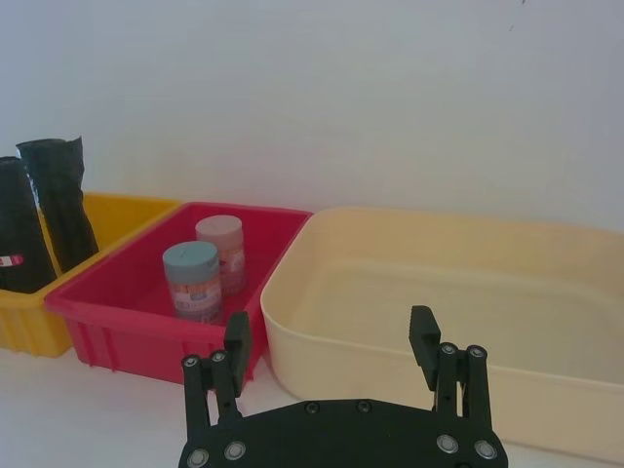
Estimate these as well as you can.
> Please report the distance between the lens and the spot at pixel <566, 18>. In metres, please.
0.369 meters
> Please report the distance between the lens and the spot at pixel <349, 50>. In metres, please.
0.439 meters
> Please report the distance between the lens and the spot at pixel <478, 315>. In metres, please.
0.397 meters
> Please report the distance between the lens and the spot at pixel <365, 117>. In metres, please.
0.469 meters
